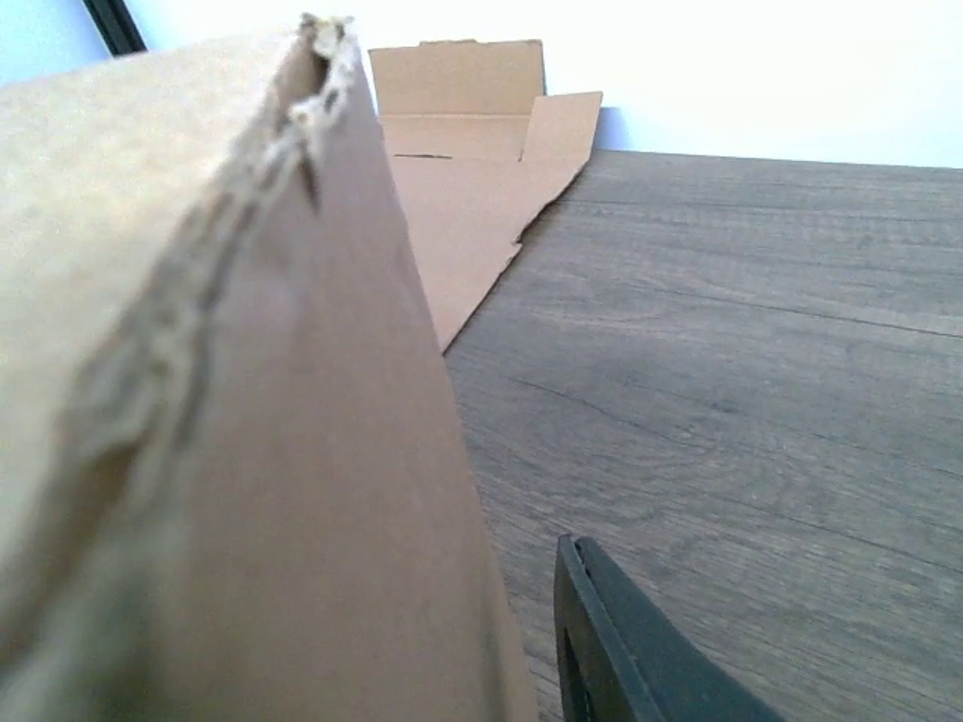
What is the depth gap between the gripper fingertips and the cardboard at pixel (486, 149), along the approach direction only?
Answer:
17.4 inches
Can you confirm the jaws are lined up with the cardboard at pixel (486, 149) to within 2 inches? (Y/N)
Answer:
Y
